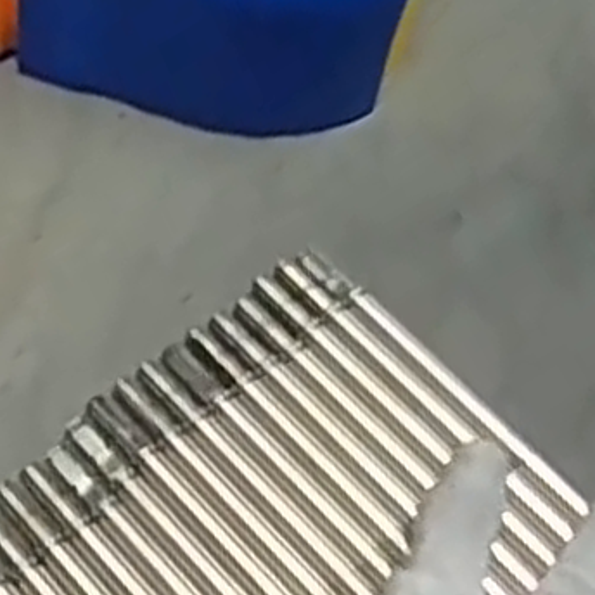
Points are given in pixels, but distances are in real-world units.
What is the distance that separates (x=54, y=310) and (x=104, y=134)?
6.0 cm

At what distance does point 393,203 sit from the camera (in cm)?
36.5

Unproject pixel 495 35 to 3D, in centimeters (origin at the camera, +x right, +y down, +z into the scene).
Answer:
(5.9, -7.9, 40.5)

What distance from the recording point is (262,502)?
307mm

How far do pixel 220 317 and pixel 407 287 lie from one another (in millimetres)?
52

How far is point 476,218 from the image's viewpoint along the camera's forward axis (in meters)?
0.368

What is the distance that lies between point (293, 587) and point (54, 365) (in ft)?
0.270

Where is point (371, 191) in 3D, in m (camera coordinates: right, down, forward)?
(0.020, -0.029, 0.366)

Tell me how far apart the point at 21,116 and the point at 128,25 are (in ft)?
0.143

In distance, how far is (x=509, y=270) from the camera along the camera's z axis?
0.360 m

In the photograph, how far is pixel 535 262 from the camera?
363mm

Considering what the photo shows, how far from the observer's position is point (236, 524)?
0.303 m

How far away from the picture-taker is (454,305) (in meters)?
0.350

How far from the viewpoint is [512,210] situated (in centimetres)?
37.2

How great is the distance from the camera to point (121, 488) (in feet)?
1.001

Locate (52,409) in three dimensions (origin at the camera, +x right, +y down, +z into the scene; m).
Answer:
(-0.061, 0.028, 0.315)

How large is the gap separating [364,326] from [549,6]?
138mm

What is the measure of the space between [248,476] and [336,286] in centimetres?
6.0
